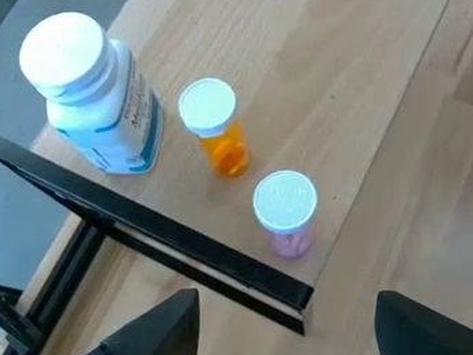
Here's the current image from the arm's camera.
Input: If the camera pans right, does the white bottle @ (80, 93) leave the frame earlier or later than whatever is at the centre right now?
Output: Earlier.
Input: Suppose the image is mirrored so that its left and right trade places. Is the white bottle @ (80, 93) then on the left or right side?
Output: Right.
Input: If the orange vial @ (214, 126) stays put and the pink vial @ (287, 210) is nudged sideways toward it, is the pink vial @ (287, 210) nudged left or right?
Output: Left.
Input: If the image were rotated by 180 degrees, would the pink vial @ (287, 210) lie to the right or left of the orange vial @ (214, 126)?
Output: Left.
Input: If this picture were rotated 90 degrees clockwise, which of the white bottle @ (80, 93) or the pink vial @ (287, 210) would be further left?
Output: The pink vial.
